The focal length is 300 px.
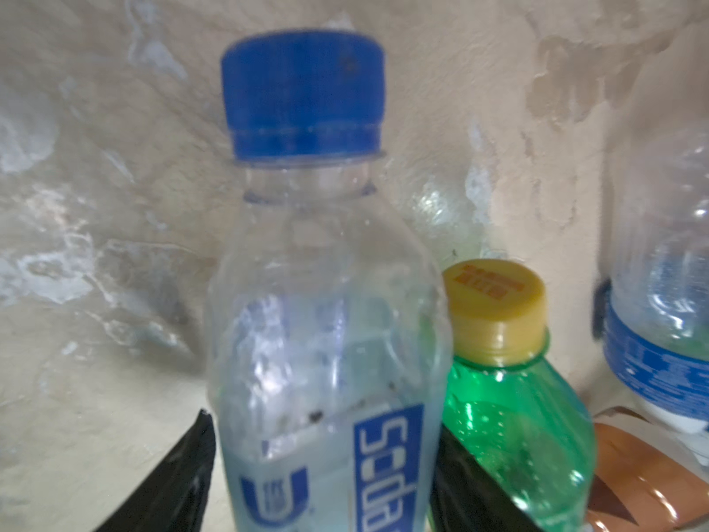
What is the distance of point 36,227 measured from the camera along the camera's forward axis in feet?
0.213

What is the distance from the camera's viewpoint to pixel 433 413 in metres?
0.072

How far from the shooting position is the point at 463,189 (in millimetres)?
118

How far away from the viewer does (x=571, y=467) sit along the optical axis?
10.1cm

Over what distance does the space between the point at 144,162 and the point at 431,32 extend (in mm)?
90

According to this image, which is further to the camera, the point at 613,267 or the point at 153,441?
the point at 613,267

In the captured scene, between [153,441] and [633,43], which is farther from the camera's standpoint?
[633,43]

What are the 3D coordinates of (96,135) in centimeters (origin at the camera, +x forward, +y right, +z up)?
(6.4, -6.3, 3.0)

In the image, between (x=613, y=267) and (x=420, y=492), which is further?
(x=613, y=267)

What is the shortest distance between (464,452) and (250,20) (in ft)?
0.374

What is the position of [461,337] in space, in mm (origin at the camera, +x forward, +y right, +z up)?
(90, 30, -19)

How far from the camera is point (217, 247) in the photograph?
0.086 meters

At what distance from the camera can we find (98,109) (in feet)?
0.206

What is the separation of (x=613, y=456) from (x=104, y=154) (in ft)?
0.903

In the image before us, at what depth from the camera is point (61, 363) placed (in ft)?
0.258

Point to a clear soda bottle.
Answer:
(322, 299)

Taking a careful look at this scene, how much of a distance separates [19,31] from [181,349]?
0.274 feet

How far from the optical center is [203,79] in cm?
7.0
